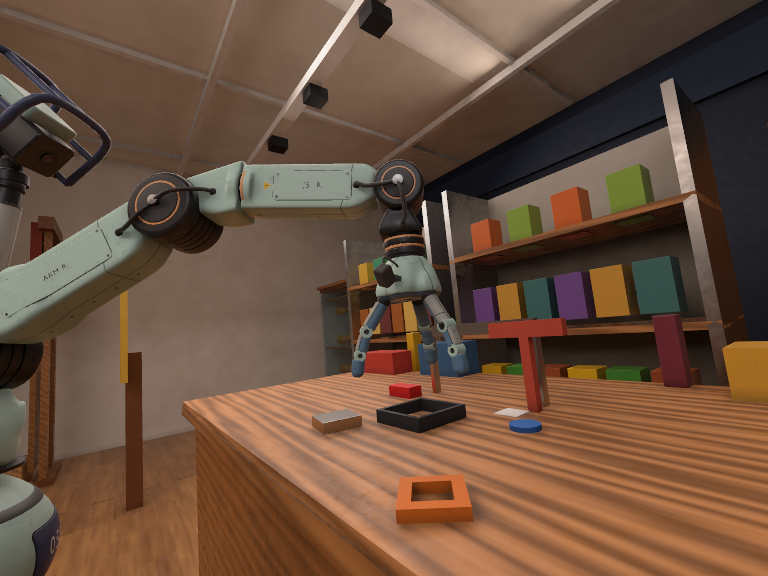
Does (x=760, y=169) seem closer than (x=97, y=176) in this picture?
Yes

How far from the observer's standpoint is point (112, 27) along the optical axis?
2.695m

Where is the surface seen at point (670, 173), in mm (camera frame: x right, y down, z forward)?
(1374, -549, 1672)

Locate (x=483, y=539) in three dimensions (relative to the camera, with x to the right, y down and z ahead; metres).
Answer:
(0.118, 0.298, 0.413)

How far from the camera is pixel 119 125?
3.864 metres

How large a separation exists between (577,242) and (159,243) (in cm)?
194.7

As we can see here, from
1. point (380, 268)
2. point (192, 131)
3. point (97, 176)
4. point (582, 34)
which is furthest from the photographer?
point (97, 176)

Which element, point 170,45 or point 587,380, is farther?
point 170,45

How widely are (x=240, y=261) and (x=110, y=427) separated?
8.566ft

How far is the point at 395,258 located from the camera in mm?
489

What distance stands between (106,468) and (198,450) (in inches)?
109.44

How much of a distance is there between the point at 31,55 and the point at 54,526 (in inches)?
159.58

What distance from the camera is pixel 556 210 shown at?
1.716 metres

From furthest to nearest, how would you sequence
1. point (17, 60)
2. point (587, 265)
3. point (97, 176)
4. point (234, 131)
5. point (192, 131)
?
point (97, 176) → point (234, 131) → point (192, 131) → point (587, 265) → point (17, 60)

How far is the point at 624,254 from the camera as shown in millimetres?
1824

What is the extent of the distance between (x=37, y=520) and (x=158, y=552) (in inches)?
76.26

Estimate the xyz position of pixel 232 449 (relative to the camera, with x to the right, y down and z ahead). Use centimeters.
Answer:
(-40.2, 42.9, 92.6)

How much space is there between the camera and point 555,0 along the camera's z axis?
2810mm

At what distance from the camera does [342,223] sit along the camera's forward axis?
658.2 cm

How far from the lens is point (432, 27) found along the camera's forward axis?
116.52 inches

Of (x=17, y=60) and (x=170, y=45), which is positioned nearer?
(x=17, y=60)

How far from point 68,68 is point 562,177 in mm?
4129

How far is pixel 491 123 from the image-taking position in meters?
4.494
